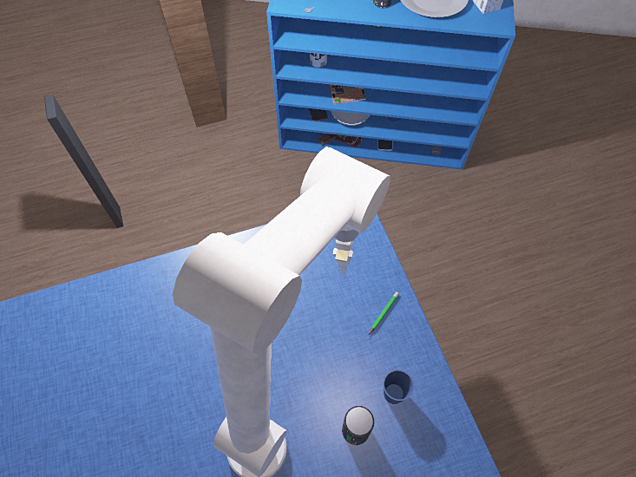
(1) Guess how far point (81, 264) is from the lens. (in m) No need to be exact. Answer in JSON.
Solution: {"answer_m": 2.4}
(2) how far is it point (24, 300) to the cup near (397, 386)
(in m) No need to be exact. Answer in JSON.
Solution: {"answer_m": 1.0}
(3) In this image, which is closer: the pencil near (383, 312) or the can near (357, 425)? Answer in JSON.
Solution: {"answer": "can"}
(4) Need depth of the cup near (397, 386) from the camera. (in m) No need to be exact. Answer in JSON.
Solution: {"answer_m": 1.3}
